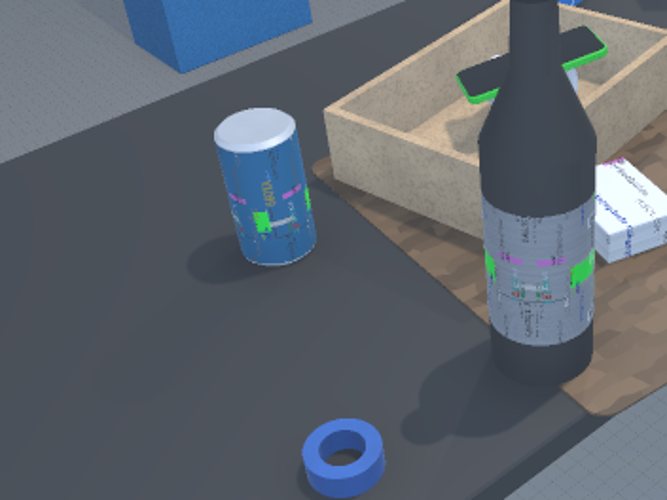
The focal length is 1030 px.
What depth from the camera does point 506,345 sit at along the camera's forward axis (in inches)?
28.39

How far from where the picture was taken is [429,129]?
1.032 m

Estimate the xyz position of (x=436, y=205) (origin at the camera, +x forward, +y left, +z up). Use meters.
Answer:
(0.898, -0.091, 0.039)

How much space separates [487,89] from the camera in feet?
3.128

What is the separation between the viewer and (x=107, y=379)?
80.8 cm

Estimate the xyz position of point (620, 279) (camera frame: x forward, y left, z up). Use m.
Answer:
(0.809, -0.232, -0.024)

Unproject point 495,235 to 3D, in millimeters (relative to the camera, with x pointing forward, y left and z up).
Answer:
(669, -107, 9)

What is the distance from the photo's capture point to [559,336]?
2.295 feet

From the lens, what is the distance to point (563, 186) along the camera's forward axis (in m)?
0.626

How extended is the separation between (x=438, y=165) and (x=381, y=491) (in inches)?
12.01

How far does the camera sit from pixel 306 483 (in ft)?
2.276

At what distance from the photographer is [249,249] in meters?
0.888

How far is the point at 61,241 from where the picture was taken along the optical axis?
0.969 meters
